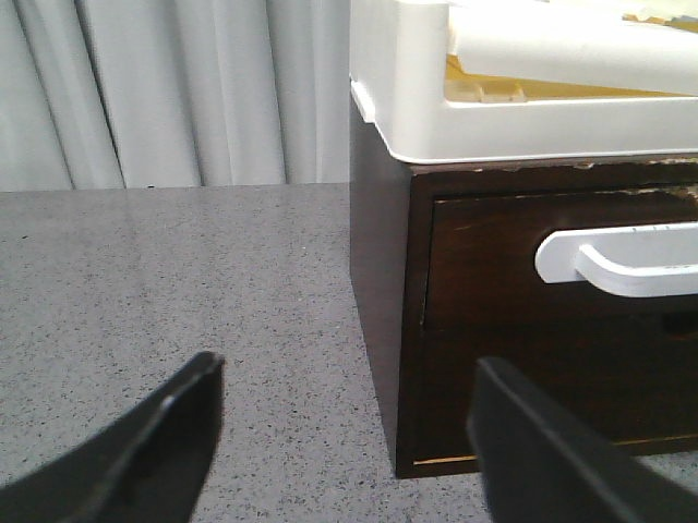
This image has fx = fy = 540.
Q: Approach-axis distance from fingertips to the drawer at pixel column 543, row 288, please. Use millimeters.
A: About 162 mm along the axis.
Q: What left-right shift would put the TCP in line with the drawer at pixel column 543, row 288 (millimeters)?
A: Roughly 106 mm right.
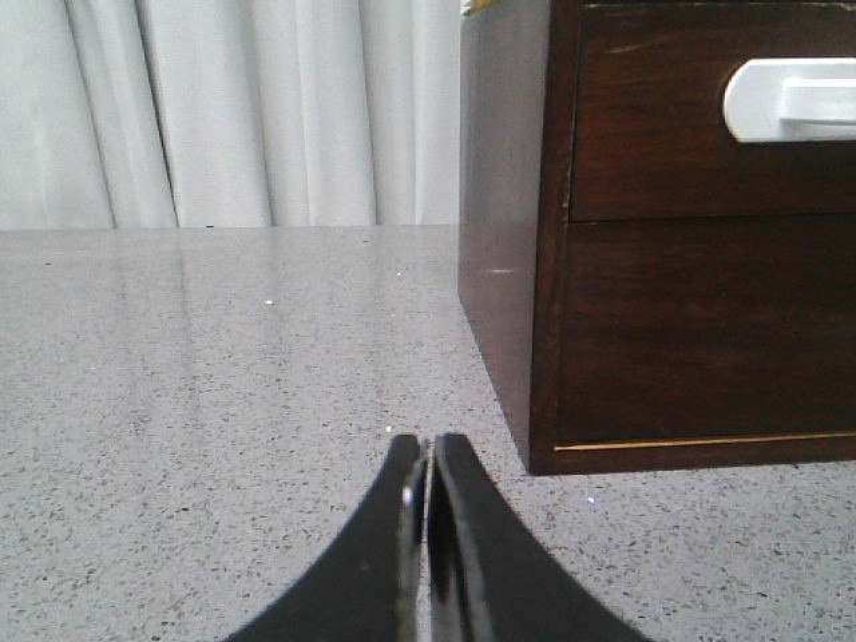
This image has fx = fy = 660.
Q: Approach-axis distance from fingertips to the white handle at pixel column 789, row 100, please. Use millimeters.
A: About 153 mm along the axis.
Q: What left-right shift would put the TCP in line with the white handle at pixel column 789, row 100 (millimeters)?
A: Roughly 134 mm right.
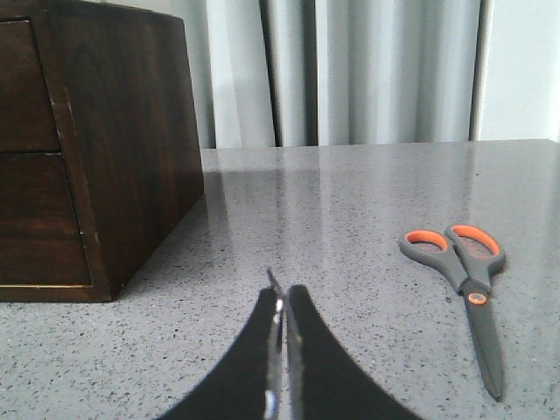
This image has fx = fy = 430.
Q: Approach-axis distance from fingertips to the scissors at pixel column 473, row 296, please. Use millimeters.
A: About 144 mm along the axis.
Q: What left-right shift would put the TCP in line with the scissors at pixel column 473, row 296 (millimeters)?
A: Roughly 127 mm right.
